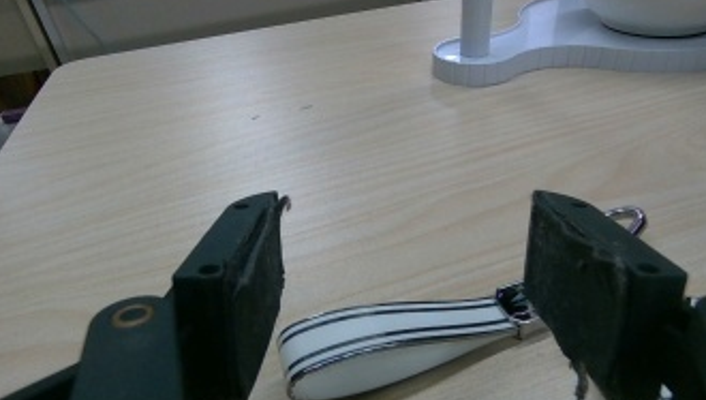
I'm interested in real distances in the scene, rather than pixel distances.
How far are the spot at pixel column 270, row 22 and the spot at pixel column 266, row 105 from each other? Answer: about 152.3 cm
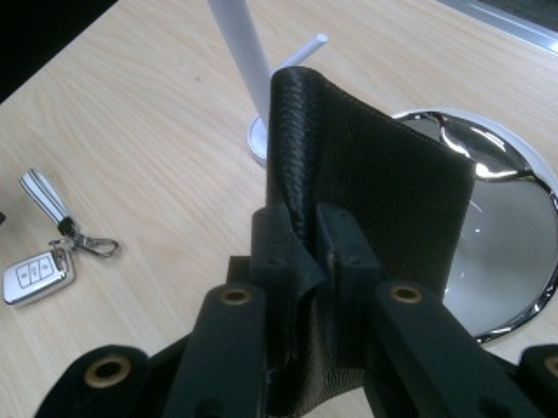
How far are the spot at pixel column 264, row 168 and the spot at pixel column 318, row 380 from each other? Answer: about 24.7 cm
